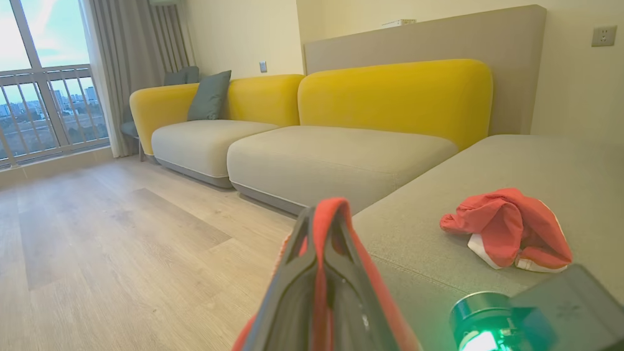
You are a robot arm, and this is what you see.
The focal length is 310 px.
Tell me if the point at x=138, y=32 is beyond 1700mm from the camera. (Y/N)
Y.

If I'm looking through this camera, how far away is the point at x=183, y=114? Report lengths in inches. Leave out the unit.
116.4

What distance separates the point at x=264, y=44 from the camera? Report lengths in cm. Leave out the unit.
278.4

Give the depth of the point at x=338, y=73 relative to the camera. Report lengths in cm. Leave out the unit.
192.5

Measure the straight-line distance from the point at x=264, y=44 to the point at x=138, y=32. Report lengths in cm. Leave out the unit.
164.6

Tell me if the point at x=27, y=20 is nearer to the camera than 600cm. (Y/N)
Y.

